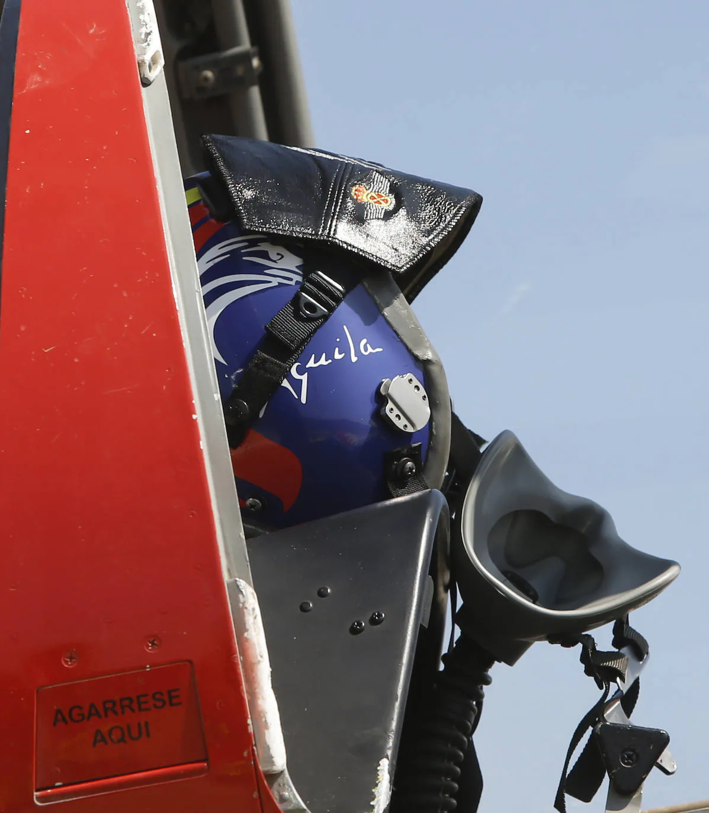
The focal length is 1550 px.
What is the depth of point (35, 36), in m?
0.961
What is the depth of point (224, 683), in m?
0.854
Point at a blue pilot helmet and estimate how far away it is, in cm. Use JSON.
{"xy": [348, 348], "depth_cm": 110.0}
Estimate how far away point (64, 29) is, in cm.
96.3
